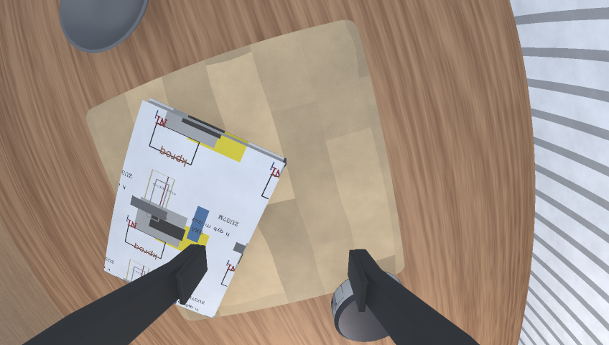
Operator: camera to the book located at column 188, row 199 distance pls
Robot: ~26.5 centimeters
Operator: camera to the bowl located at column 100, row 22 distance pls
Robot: ~22.1 centimeters
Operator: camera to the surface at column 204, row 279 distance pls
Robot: ~29.3 centimeters
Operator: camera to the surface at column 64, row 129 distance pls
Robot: ~25.3 centimeters
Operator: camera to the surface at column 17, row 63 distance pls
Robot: ~22.4 centimeters
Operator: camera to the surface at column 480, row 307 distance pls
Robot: ~36.3 centimeters
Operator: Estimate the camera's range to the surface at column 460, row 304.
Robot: ~35.5 centimeters
